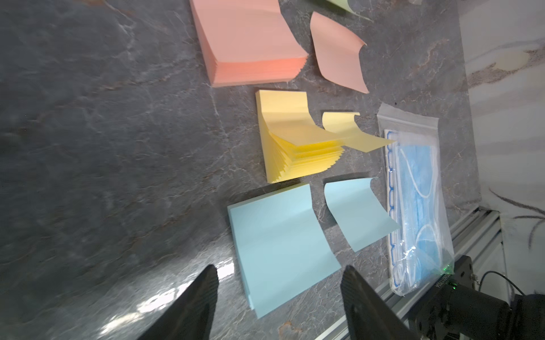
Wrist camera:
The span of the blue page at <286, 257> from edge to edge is 7.7 cm.
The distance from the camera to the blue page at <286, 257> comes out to 15.4 cm.
